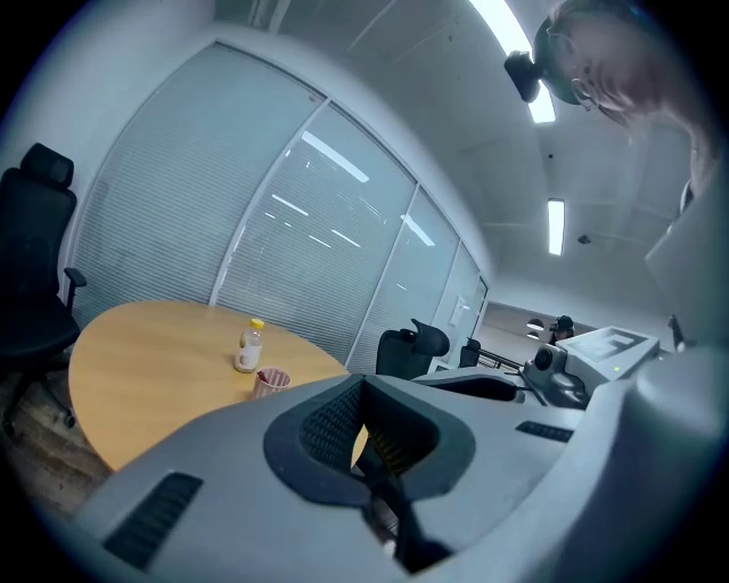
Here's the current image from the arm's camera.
Does the spot at <472, 232> lie farther from the camera than the spot at <381, 351>? Write 1 for yes and 0 for no. -> 1
From where the camera sits, does the spot at <326, 210> lie nearer than the spot at <281, 344>? Write 1 for yes and 0 for no. -> 0
Please estimate how far the spot at <326, 210> lies from the spot at <281, 344>. -> ~0.909 m.
distance from camera to the spot at <458, 315>? -> ~2.707 m.
Does the spot at <429, 206> lie beyond 4 m of the camera? Write 1 for yes and 0 for no. -> 0
Camera distance of the spot at <286, 323>? -> ~1.108 m.
The spot at <429, 206> is how far from the spot at <472, 232>? -> ~1.313 m.
